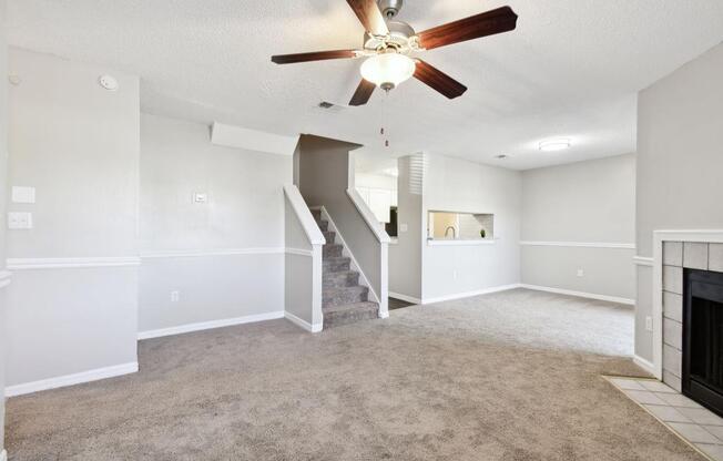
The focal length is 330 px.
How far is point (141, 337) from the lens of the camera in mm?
3379

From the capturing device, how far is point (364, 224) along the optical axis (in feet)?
15.4

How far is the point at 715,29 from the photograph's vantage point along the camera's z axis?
1.96m

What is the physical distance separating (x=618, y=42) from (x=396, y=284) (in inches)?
163

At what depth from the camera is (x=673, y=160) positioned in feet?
8.05

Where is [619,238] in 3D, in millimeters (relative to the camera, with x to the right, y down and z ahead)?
(4034, 130, 5199)

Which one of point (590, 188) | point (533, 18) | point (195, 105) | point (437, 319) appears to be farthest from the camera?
point (590, 188)

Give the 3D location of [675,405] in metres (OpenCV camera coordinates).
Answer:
(2.04, 1.13, 2.15)

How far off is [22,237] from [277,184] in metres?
2.43

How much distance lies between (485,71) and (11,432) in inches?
146

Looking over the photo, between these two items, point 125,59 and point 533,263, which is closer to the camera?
point 125,59

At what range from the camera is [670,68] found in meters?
2.42

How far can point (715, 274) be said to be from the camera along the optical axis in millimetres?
2102

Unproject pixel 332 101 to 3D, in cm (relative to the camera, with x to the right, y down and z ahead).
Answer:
(-27, -120, 310)

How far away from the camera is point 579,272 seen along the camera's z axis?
5.64 m

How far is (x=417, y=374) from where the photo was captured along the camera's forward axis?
2.60 metres

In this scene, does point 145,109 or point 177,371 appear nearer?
point 177,371

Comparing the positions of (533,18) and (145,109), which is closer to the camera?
(533,18)

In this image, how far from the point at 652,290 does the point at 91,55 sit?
4549 mm

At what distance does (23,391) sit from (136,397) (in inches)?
30.8

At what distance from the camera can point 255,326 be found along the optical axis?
12.6ft

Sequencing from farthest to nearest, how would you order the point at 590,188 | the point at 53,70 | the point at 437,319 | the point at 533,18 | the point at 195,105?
the point at 590,188
the point at 437,319
the point at 195,105
the point at 53,70
the point at 533,18

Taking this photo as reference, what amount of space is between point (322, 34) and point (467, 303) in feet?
14.1
